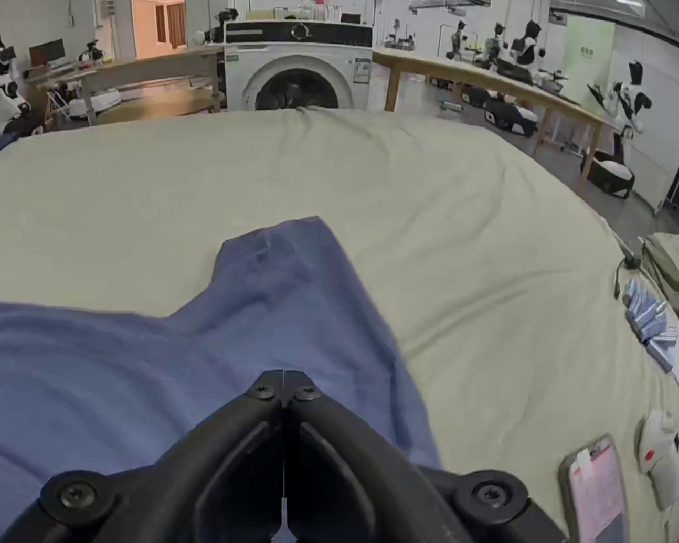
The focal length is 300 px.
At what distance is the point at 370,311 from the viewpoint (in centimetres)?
24.9

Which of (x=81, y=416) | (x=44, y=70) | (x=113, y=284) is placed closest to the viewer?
(x=81, y=416)

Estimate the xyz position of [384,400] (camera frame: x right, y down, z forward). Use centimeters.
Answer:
(3.5, 9.2, 20.4)

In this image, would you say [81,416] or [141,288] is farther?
[141,288]

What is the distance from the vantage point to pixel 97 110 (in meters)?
2.29

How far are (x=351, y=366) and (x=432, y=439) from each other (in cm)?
8.2

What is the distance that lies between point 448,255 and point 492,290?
0.07 meters

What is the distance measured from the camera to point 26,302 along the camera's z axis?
193 mm

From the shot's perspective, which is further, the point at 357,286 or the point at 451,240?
the point at 451,240

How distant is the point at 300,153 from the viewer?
0.50 m

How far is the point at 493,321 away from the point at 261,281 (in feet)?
0.76

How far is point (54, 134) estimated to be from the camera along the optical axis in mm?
568

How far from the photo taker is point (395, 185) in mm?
446

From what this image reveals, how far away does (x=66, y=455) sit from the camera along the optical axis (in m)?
0.12

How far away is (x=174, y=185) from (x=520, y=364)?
49.0cm

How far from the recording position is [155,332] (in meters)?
0.20

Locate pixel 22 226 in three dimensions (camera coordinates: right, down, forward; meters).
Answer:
(-0.468, -0.055, 0.266)

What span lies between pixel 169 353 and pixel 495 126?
14.175ft

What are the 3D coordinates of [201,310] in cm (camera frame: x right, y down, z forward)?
(-11.3, 3.4, 22.7)

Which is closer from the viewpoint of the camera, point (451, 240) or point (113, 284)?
point (113, 284)

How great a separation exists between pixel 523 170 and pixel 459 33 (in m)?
6.22

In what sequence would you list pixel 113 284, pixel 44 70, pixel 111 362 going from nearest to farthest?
pixel 111 362 < pixel 113 284 < pixel 44 70

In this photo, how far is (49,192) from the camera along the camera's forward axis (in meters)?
0.34
